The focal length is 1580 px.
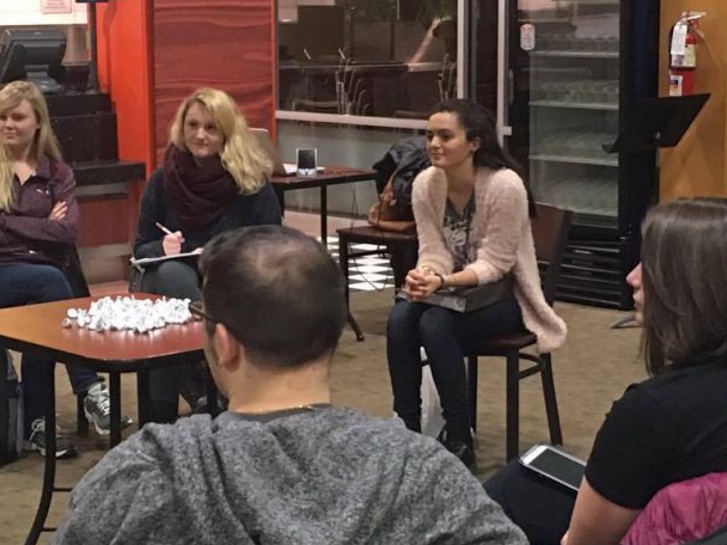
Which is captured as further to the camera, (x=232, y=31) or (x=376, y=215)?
(x=232, y=31)

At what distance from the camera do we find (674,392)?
7.22 feet

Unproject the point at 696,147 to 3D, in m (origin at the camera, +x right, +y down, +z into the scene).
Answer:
(1.58, -0.59, 7.50)

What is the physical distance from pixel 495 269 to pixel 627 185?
2.95 meters

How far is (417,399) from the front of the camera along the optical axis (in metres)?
4.97

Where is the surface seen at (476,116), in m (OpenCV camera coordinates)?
(0.35, -0.49, 4.96)

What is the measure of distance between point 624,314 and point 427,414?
107 inches

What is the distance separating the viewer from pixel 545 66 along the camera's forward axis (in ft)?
27.0

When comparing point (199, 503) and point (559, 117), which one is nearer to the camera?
point (199, 503)

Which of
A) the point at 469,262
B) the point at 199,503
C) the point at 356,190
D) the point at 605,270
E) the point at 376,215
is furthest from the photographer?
the point at 356,190

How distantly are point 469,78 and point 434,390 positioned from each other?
14.1ft

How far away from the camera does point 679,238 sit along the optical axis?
2282 mm

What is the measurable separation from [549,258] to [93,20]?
387 cm

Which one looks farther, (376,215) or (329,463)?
(376,215)

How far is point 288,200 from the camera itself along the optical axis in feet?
35.8

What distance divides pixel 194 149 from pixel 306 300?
11.4 ft

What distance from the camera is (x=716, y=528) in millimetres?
2156

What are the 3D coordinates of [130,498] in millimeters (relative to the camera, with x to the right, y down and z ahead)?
(-246, 240, 1671)

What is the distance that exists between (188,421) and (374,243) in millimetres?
4802

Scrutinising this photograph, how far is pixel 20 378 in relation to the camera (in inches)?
206

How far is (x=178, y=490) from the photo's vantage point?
1.65 metres

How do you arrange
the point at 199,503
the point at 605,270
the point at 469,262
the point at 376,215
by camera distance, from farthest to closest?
the point at 605,270, the point at 376,215, the point at 469,262, the point at 199,503

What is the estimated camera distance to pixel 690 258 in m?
2.27
